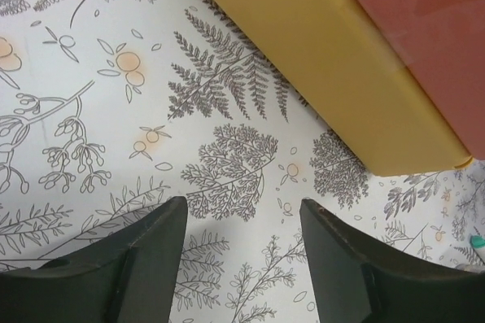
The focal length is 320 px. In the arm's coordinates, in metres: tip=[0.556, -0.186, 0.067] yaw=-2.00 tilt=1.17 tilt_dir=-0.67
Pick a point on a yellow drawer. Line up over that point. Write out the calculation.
Yellow drawer: at (334, 74)
Where the gripper would land: (208, 211)
Gap right in the image ~ 0.058 m
Gap up in the image ~ 0.080 m
Image right, in the arm's axes = (cos(yaw), sin(yaw)) = (cos(-2.00), sin(-2.00)) = (-0.416, -0.909)
Image up, in the arm's axes = (-sin(yaw), cos(yaw)) = (0.909, -0.416)
Move = gap right * image right + gap up * image up = 0.058 * (-0.416, -0.909) + 0.080 * (0.909, -0.416) = (0.049, -0.086) m
New position = tip + move = (0.556, -0.186) + (0.049, -0.086) = (0.605, -0.272) m
Length of the move = sqrt(0.049**2 + (-0.086)**2) = 0.099 m
Lined up to begin with (within 0.02 m)? 0.099 >= 0.02, so no
